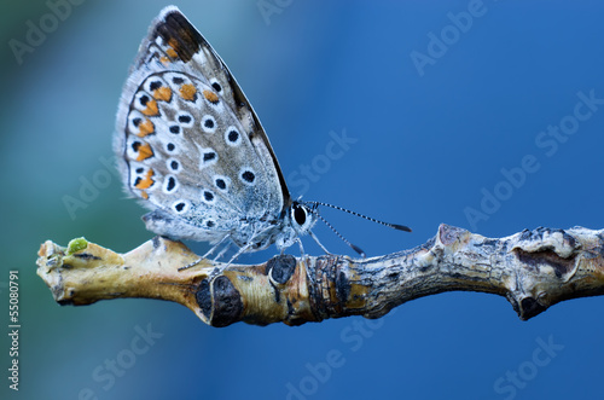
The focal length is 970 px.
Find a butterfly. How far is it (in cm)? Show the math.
Pixel: (203, 149)
Edge pixels: (140, 45), (263, 248)
Size in pixels = sqrt((263 - 140)^2 + (248 - 45)^2) = 237 px
Physical size ≈ 1.4 cm
Distance from the camera = focal length * physical size / size in pixels = 970 * 1.4 / 237 = 5.7 cm
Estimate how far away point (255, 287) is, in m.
0.048
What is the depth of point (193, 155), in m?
0.056
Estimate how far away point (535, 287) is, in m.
0.044
